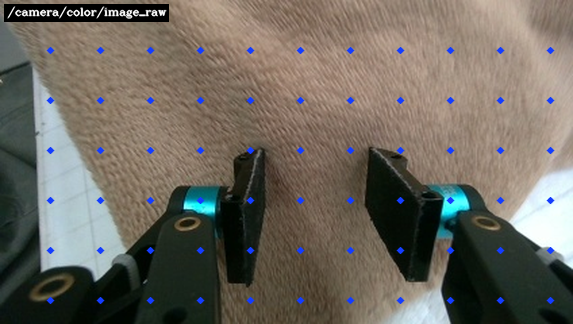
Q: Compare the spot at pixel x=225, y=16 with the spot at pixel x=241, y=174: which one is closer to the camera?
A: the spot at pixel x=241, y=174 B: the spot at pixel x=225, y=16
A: A
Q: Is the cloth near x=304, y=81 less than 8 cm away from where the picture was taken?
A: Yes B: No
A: B
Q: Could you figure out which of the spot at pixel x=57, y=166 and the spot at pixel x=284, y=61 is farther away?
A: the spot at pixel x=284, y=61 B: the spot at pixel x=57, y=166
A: B
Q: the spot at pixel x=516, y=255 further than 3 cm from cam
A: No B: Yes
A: B
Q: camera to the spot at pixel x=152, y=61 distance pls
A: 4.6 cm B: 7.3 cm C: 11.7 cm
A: C
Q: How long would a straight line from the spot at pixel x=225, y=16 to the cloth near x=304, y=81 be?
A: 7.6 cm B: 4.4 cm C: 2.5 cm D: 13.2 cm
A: B
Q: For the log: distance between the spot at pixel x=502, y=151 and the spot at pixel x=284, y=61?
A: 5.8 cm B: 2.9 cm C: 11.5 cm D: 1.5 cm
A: C
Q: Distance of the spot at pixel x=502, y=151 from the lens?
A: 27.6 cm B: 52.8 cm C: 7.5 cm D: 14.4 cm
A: D
